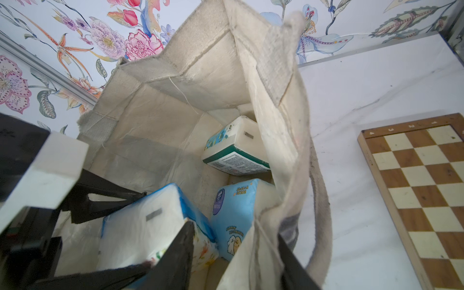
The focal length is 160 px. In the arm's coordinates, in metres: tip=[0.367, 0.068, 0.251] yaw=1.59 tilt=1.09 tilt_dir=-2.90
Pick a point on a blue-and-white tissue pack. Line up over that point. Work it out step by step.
Blue-and-white tissue pack: pixel (141, 228)
Where the gripper would land: (282, 246)
Offset right in the image ≈ -0.113 m
Offset up in the image ≈ 0.008 m
Image right, in the arm's axes = (cos(yaw), sin(yaw)) = (cos(1.59), sin(1.59)) = (-0.019, 1.000)
Image up, in the arm's axes = (-sin(yaw), cos(yaw)) = (-1.000, -0.019)
Move = offset right * image right + offset up * image up = -0.113 * (-0.019, 1.000) + 0.008 * (-1.000, -0.019) = (-0.006, -0.113) m
Goal = tip + move = (0.367, 0.068) + (-0.006, -0.113) = (0.361, -0.045) m
Length of the move = sqrt((-0.006)^2 + (-0.113)^2) = 0.113 m
Lined up before moving (within 0.02 m)? 0.113 >= 0.02, so no
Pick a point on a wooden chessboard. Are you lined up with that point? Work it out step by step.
Wooden chessboard: pixel (413, 152)
Where the gripper would land: (282, 246)
Offset right in the image ≈ 0.213 m
Offset up in the image ≈ 0.109 m
Image right, in the arm's axes = (cos(yaw), sin(yaw)) = (cos(1.59), sin(1.59)) = (-0.019, 1.000)
Image up, in the arm's axes = (-sin(yaw), cos(yaw)) = (-1.000, -0.019)
Move = offset right * image right + offset up * image up = 0.213 * (-0.019, 1.000) + 0.109 * (-1.000, -0.019) = (-0.113, 0.211) m
Goal = tip + move = (0.367, 0.068) + (-0.113, 0.211) = (0.254, 0.279) m
Length of the move = sqrt((-0.113)^2 + 0.211^2) = 0.239 m
Lined up (within 0.02 m)? 0.239 >= 0.02, so no
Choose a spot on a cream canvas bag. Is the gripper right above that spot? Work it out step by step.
Cream canvas bag: pixel (224, 73)
Where the gripper would land: (282, 246)
Offset right in the image ≈ -0.008 m
Offset up in the image ≈ 0.154 m
Image right, in the arm's axes = (cos(yaw), sin(yaw)) = (cos(1.59), sin(1.59)) = (-0.019, 1.000)
Image up, in the arm's axes = (-sin(yaw), cos(yaw)) = (-1.000, -0.019)
Move = offset right * image right + offset up * image up = -0.008 * (-0.019, 1.000) + 0.154 * (-1.000, -0.019) = (-0.154, -0.011) m
Goal = tip + move = (0.367, 0.068) + (-0.154, -0.011) = (0.213, 0.057) m
Length of the move = sqrt((-0.154)^2 + (-0.011)^2) = 0.154 m
Lined up (within 0.02 m)? 0.154 >= 0.02, so no
